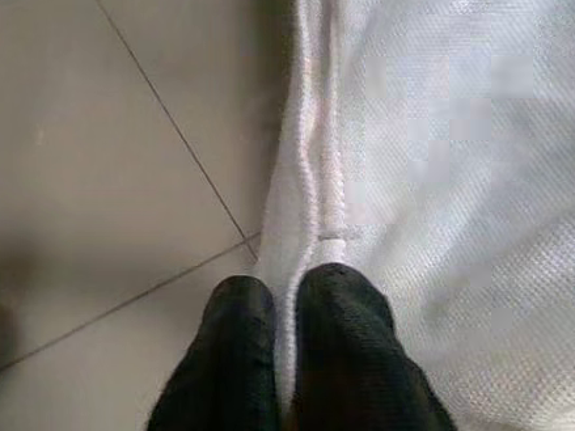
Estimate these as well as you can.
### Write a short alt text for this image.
Dark gripper fingertips pinch the edge of a white cloth above pale tiles.

### Out of pixel (x=510, y=394) and the white textured garment at (x=476, y=193), which one is the farther away?
white textured garment at (x=476, y=193)

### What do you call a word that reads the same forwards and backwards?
A palindrome

### Depth estimate for pixel (x=518, y=9), please. [centimetres] Leave out the unit.
11.4

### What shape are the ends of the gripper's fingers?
The ends of the fingers are rounded.

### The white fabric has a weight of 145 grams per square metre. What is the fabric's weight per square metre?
The fabric weighs 145 grams per square metre.

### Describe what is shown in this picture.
Two dark gripper fingers are holding the hemmed edge of a white textured fabric, with a pale tiled floor visible to the left.

